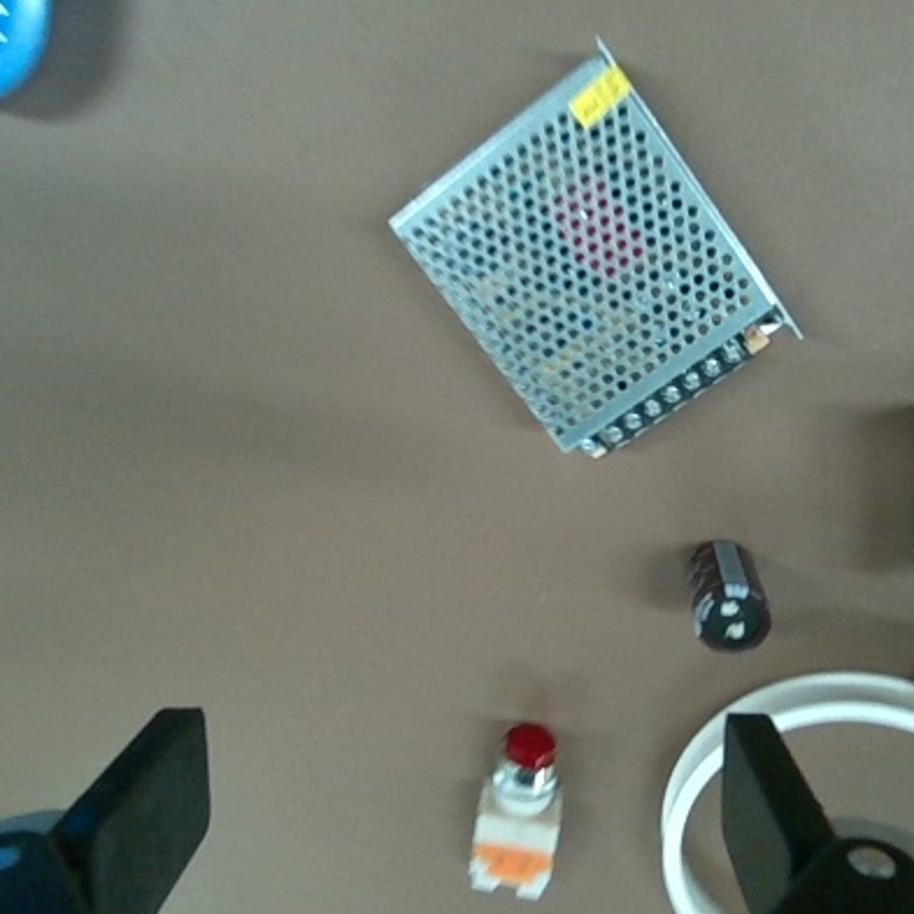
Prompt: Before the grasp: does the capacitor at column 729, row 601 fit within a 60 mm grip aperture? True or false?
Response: True

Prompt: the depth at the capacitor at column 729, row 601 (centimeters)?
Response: 34.4 cm

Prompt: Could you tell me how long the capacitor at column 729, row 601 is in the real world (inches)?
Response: 1.8 in

